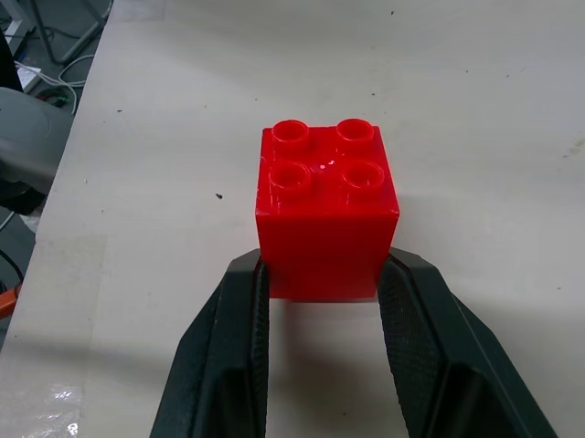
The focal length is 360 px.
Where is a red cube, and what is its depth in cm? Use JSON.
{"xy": [327, 203], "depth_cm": 7.8}
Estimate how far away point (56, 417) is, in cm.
9.2
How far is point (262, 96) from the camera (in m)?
0.151
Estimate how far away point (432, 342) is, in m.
0.062
